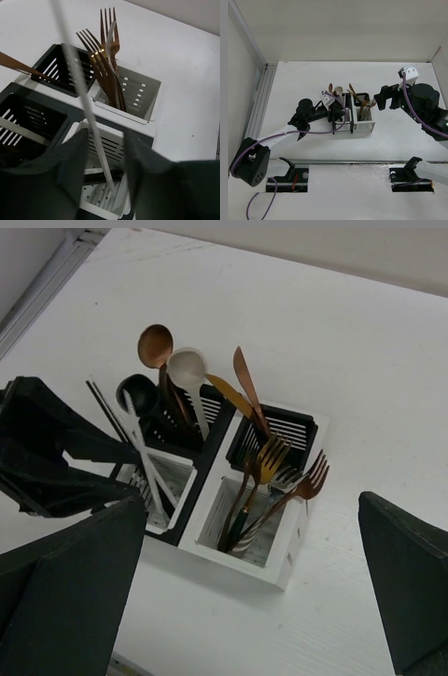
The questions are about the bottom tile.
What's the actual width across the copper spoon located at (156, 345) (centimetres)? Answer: 4.2 cm.
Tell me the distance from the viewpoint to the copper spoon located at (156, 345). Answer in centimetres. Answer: 41.9 cm.
